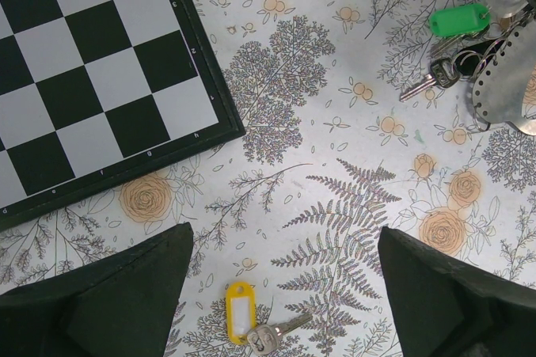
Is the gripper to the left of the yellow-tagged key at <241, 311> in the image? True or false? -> False.
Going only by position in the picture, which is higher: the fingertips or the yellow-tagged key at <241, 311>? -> The fingertips.
